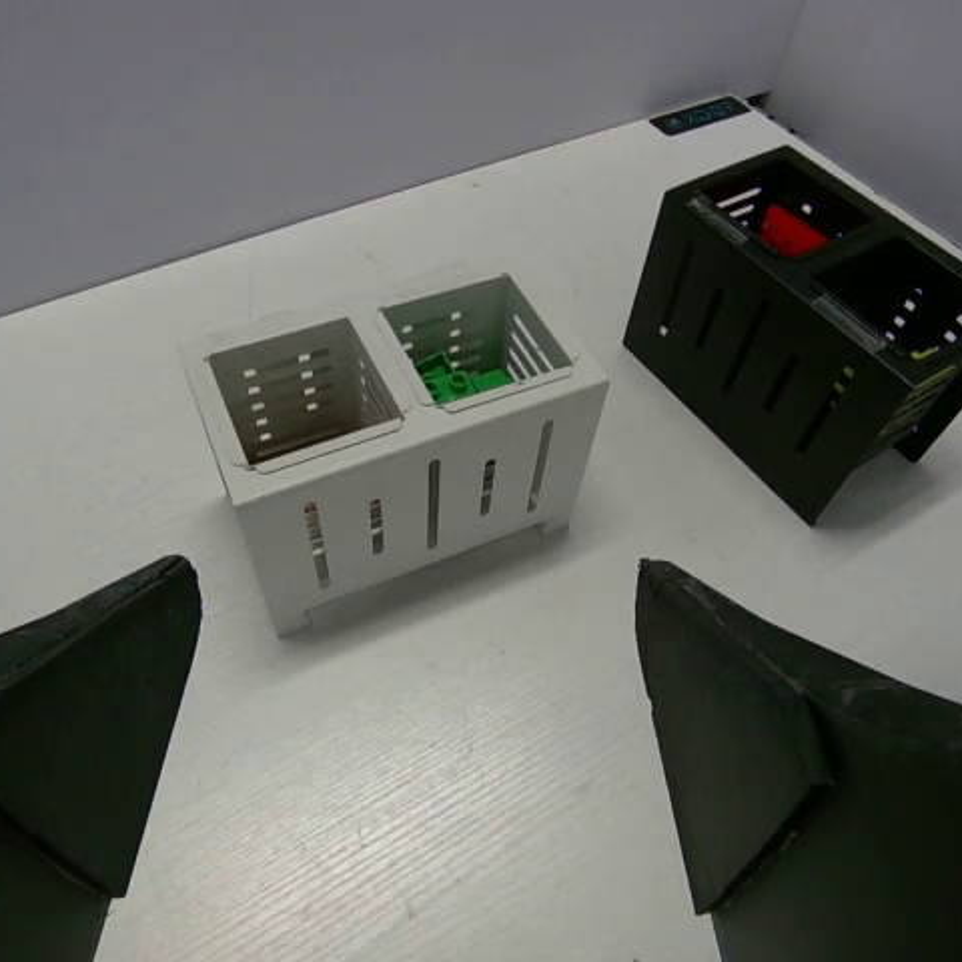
distance from fingertips to the white box at [361, 482]?

~8.5 inches.

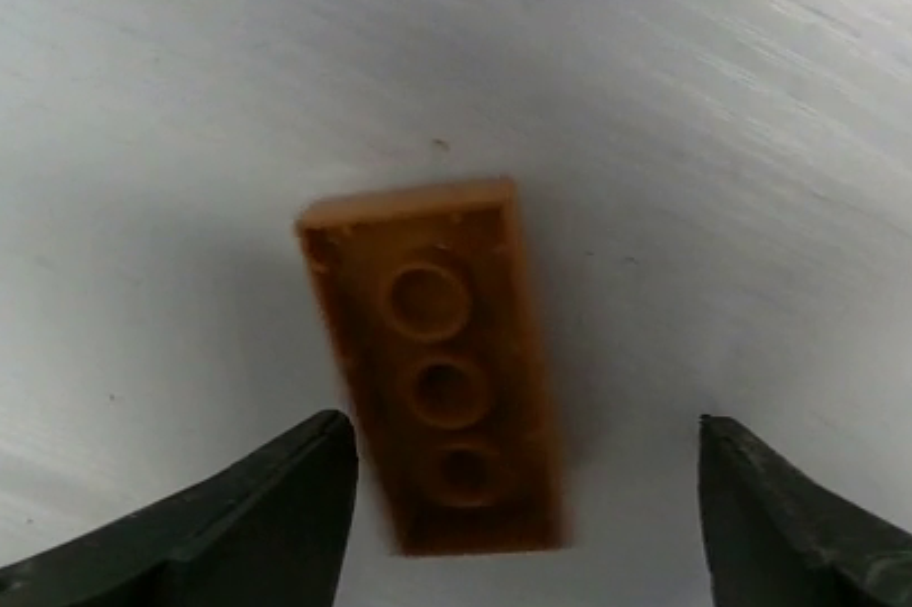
distance from fingertips to the orange-brown brick at [420, 269]?

~1.5 inches.

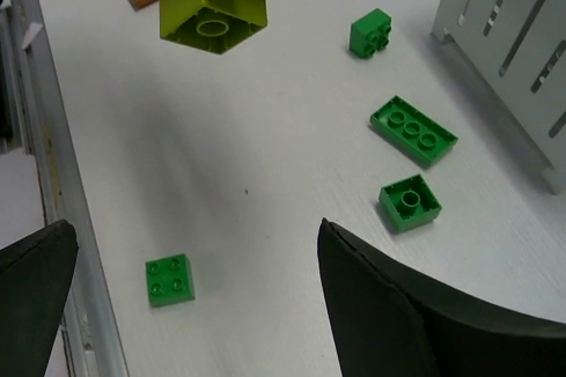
distance from fingertips to the small green brick at [167, 273]?

~8.0 inches.

